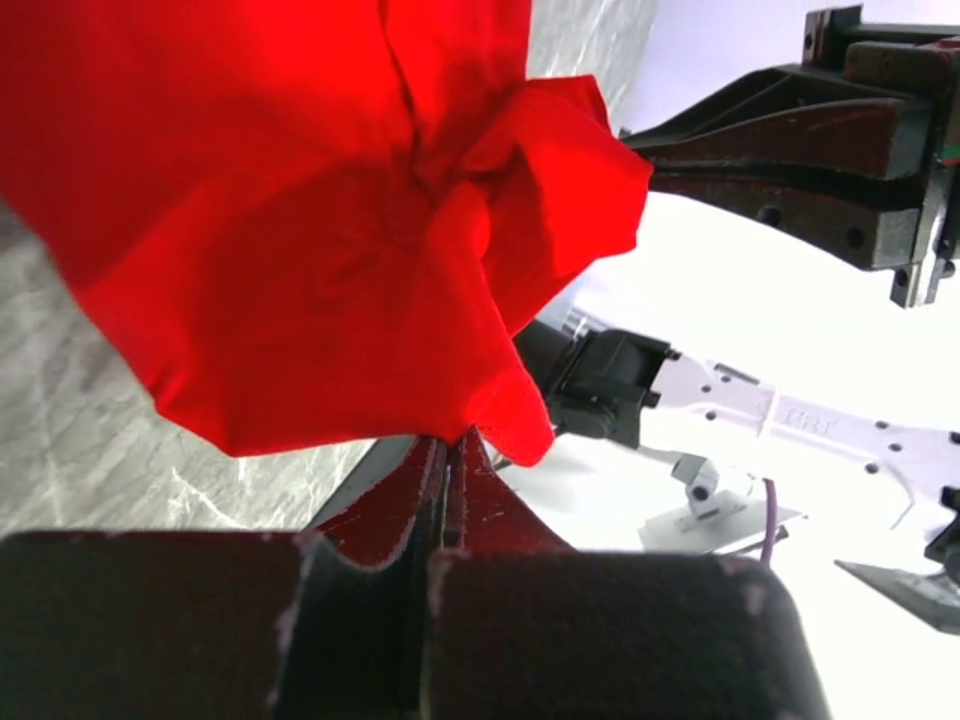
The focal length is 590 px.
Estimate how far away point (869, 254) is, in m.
0.180
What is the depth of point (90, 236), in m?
0.136
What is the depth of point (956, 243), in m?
0.178
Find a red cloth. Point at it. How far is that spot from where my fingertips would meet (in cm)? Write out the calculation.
Where the fingertips would meet: at (454, 433), depth: about 14.9 cm
Red cloth: at (311, 209), depth: about 17.5 cm
Forward = object depth - fingertip depth = 17.5 - 14.9 = 2.6 cm
Right of the fingertips: about -4.4 cm
Down from the fingertips: about -6.4 cm
Total distance = sqrt(forward^2 + right^2 + down^2) = sqrt(2.6^2 + (-4.4)^2 + (-6.4)^2) = 8.2 cm
